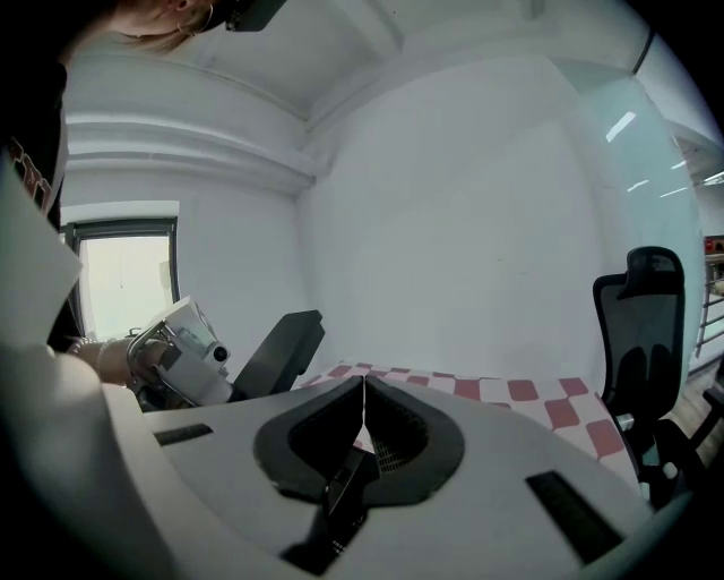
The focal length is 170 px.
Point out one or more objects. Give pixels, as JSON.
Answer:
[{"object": "black office chair", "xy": [645, 341]}, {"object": "window", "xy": [126, 272]}]

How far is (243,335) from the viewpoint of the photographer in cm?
112.1

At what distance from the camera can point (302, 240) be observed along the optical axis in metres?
1.571

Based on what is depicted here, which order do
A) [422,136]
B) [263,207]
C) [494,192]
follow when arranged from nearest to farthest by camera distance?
[494,192], [422,136], [263,207]

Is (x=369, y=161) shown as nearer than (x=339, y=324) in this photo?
Yes

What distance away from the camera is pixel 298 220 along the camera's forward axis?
157.7 centimetres

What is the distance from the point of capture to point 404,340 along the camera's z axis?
3.691 ft

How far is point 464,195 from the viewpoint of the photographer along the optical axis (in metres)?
0.786

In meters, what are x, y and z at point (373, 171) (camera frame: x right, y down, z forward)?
(0.070, -0.840, 1.063)

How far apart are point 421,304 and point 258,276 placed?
1245 mm

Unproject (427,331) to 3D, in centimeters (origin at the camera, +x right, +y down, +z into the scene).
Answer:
(39.7, 25.4, 102.7)

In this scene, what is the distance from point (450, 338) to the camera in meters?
0.945

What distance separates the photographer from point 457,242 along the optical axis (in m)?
0.854

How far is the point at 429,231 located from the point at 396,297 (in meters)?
0.459

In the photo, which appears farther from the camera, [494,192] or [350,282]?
[350,282]

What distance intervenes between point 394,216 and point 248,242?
3.718 ft

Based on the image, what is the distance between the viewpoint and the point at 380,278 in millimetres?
1160

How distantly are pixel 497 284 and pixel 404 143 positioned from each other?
104.3cm
